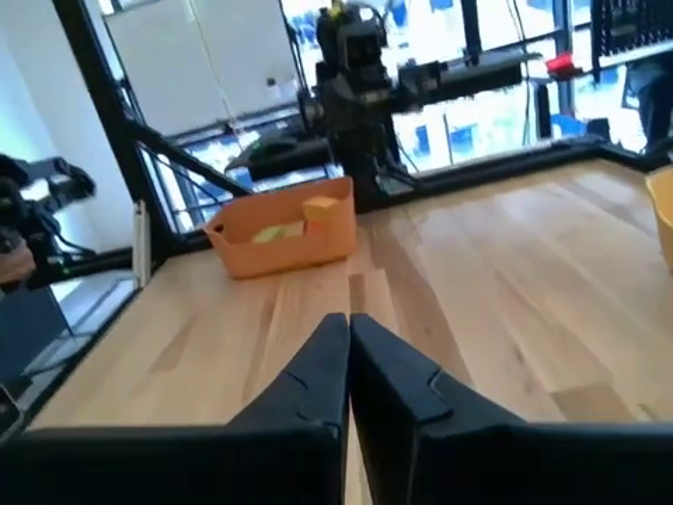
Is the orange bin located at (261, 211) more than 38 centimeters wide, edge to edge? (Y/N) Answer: N
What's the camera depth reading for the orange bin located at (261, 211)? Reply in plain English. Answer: Seen from the camera, the orange bin located at (261, 211) lies at a depth of 70.8 centimeters.
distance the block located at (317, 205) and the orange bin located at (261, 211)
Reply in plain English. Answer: Taking depth into account, the block located at (317, 205) and the orange bin located at (261, 211) are 11.4 centimeters apart.
